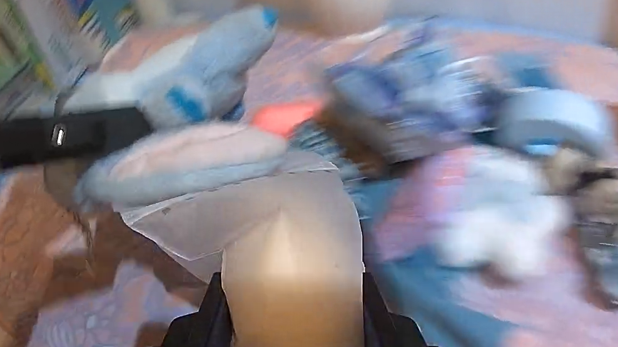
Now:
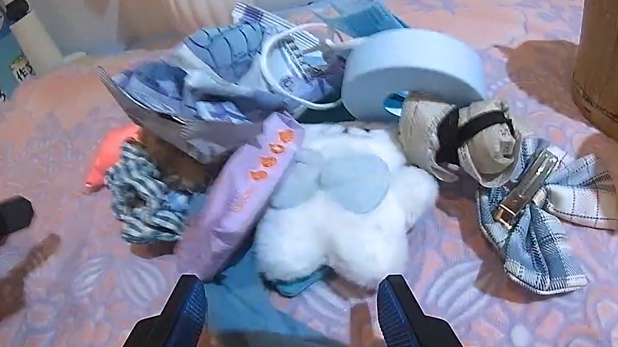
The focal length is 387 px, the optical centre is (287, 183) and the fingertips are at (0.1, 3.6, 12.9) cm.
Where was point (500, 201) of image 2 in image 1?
[603, 233]
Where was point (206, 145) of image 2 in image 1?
[405, 150]
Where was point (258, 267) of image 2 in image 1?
[433, 254]
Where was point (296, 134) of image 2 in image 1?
[471, 152]
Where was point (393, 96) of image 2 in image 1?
[546, 140]
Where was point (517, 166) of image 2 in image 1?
out of view
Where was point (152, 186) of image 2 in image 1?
[347, 171]
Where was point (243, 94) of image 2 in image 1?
[438, 112]
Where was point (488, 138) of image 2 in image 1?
[608, 187]
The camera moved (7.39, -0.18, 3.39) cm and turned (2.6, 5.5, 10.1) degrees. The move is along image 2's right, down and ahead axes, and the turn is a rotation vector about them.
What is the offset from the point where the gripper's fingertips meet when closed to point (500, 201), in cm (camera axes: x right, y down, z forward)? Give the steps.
In image 1: (603, 233)
Lens distortion: too large to triangulate
Depth: about 14.1 cm
Right of the camera: about 8.7 cm
Down from the camera: about 0.7 cm
Offset = (right, down, depth) - fingertips = (8.7, 0.7, 14.1) - (0.1, 3.6, 12.9) = (8.6, -2.9, 1.2) cm
Would the fingertips close on that exact spot? no
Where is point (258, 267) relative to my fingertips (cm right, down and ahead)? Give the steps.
In image 1: (433, 254)
Lens distortion: too large to triangulate
Depth: about 15.1 cm
Right of the camera = (x - centre x) * depth / focal length = (258 - 287) * 15.1 / 387 = -1.1 cm
Down from the camera = (y - centre y) * depth / focal length = (267 - 183) * 15.1 / 387 = 3.3 cm
Offset = (right, down, depth) - fingertips = (-1.1, 3.3, 15.1) - (0.1, 3.6, 12.9) = (-1.2, -0.3, 2.2) cm
Would the fingertips close on that exact spot? no
